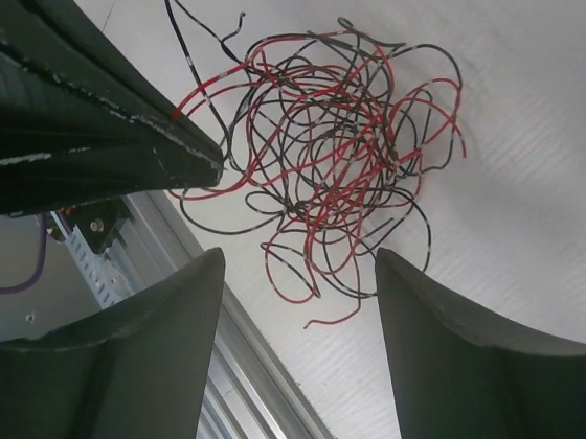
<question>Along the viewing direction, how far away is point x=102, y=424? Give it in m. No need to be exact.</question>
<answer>Approx. 0.06 meters</answer>
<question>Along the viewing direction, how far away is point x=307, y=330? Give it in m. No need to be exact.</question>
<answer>Approx. 0.29 meters</answer>
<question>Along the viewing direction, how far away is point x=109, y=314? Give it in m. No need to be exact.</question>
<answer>Approx. 0.09 meters</answer>
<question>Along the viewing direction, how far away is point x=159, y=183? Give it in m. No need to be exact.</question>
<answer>Approx. 0.15 meters</answer>
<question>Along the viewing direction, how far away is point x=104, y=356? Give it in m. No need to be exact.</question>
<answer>Approx. 0.06 meters</answer>
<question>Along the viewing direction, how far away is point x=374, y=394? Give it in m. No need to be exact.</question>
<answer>Approx. 0.27 meters</answer>
